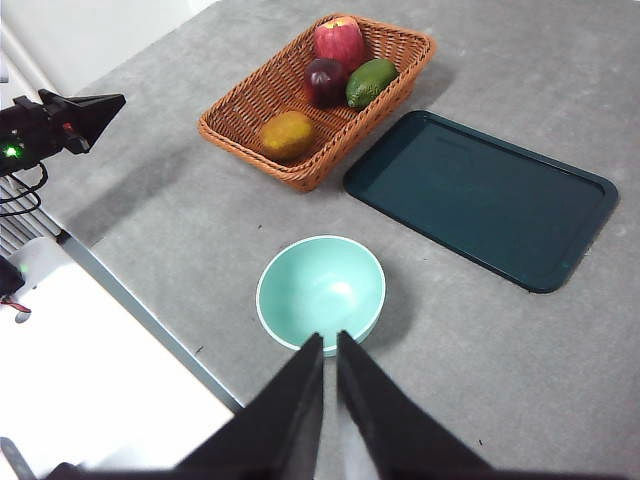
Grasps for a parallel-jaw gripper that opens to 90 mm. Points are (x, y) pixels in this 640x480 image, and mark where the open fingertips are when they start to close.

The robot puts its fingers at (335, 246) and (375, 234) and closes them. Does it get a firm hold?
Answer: No

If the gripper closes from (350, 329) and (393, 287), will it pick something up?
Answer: No

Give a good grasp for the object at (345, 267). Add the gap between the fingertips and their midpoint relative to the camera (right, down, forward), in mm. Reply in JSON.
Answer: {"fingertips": [[251, 310], [315, 307]], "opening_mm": 64, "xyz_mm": [-44, 69, 441]}

